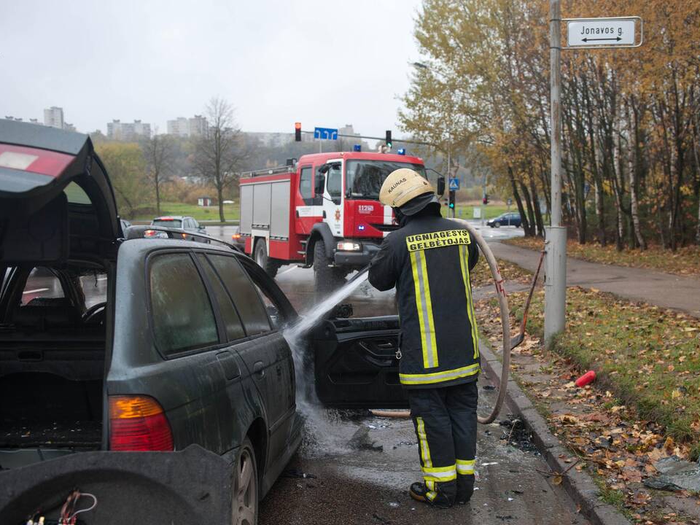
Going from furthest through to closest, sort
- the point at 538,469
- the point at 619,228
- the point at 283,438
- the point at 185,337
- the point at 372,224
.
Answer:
the point at 619,228 > the point at 372,224 > the point at 538,469 > the point at 283,438 > the point at 185,337

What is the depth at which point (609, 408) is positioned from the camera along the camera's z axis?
20.7 feet

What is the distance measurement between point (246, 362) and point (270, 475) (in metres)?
0.71

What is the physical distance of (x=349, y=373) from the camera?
17.8 ft

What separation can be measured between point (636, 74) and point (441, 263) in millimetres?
17258

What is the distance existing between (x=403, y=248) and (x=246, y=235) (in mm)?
16802

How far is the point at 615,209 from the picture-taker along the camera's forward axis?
28.9 m

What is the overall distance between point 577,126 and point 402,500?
82.3ft

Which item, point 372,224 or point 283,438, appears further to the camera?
point 372,224

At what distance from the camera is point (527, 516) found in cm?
446

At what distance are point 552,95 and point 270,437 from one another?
659 centimetres

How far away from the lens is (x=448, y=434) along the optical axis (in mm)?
4442

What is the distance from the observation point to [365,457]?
215 inches

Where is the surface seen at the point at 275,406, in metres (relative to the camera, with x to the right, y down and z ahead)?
(-0.42, 0.82, 4.26)

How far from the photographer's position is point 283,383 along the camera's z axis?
455cm

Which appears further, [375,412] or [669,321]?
[669,321]

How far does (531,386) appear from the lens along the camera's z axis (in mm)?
7417

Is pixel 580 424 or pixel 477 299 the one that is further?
pixel 477 299

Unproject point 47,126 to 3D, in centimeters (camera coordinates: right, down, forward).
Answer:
(-107, -48, 264)

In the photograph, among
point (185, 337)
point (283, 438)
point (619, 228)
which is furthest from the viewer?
point (619, 228)

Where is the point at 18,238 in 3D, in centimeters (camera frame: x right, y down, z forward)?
(-135, -10, 304)

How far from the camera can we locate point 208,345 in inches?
140

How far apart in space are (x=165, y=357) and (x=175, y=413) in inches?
10.1
